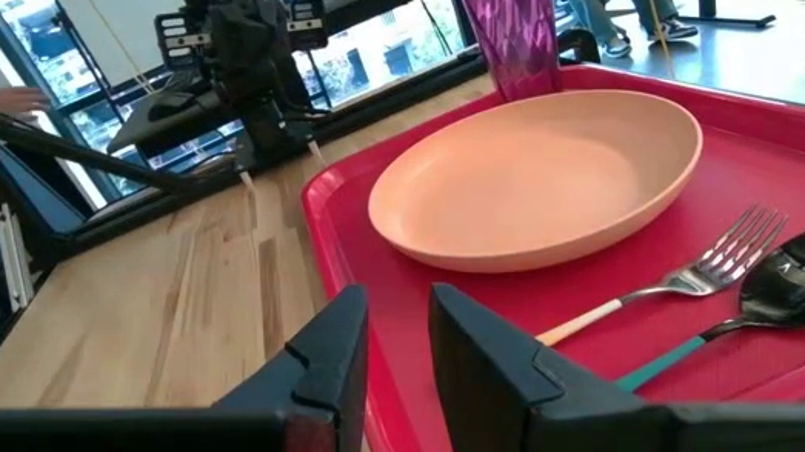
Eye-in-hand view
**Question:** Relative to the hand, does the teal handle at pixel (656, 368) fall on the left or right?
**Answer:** right

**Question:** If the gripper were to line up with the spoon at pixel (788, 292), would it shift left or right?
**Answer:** right

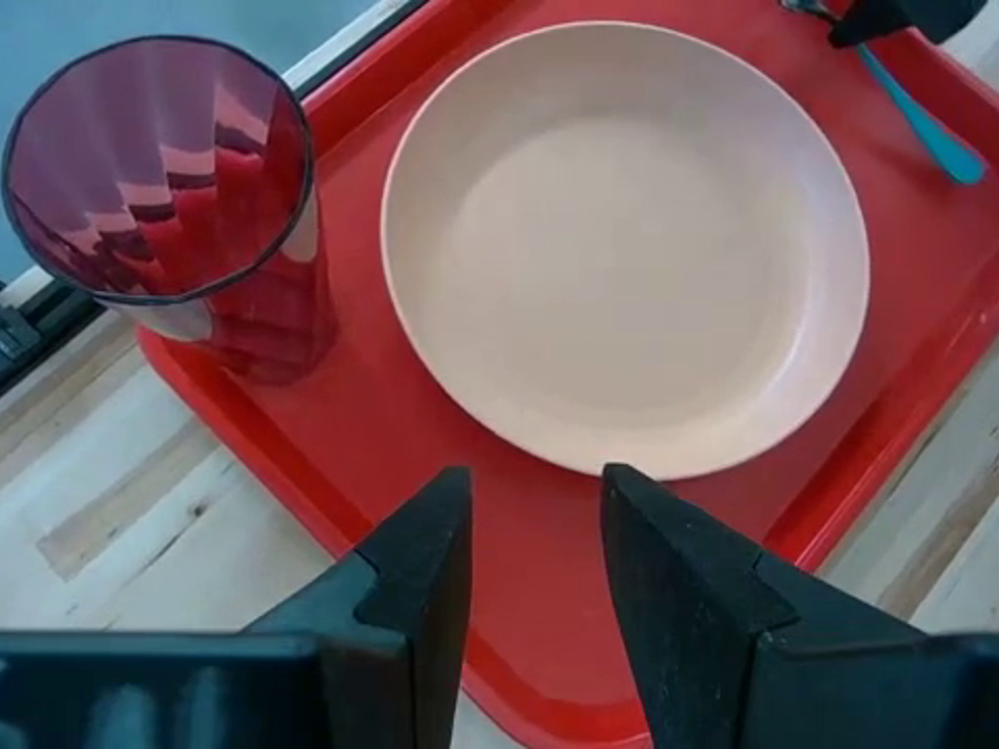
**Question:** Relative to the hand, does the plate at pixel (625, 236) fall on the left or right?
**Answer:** right

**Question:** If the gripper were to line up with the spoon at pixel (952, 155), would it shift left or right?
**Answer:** right

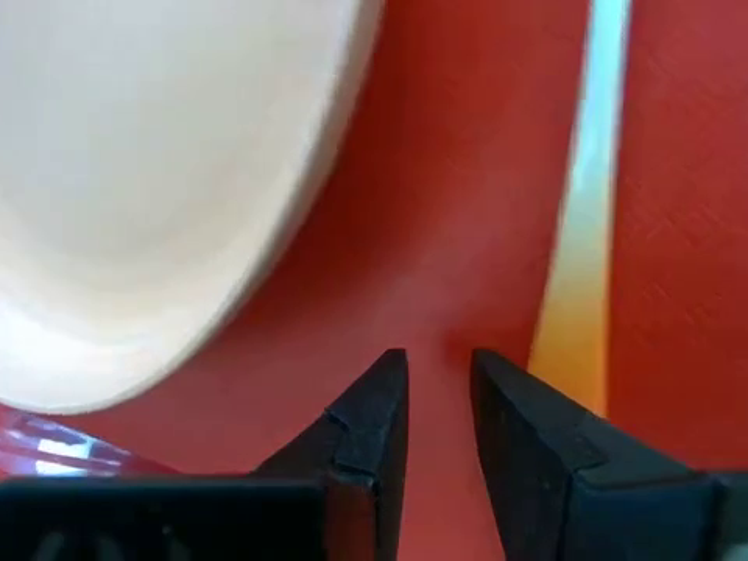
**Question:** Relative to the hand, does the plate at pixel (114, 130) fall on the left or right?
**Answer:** left

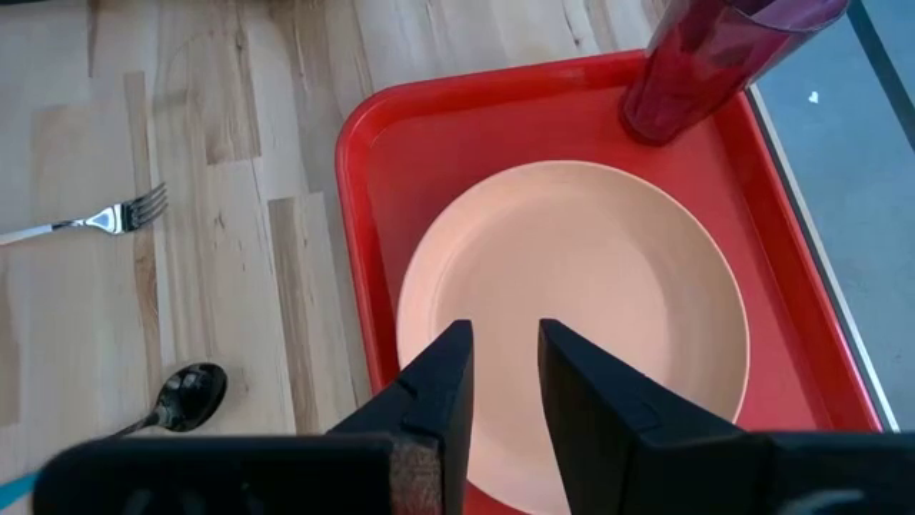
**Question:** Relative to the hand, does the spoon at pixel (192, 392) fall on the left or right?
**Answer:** left

